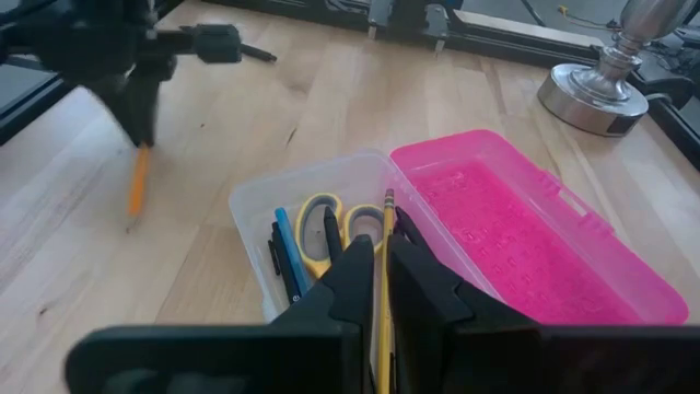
Is the yellow-handled scissors seen at (x=324, y=198) currently left of the gripper?
Yes.
Pretend the robot grabs the blue pen seen at (x=280, y=213) and brings it to the pencil seen at (x=389, y=211). Does the gripper carry it left or right in the frame?
Right.
so is the black pen seen at (x=282, y=258) more than 10 cm from the fingertips in a straight line or what?
Yes.
To reach the yellow-handled scissors seen at (x=324, y=198) in this image, which way should the black pen seen at (x=282, y=258) go vertically?
Up.
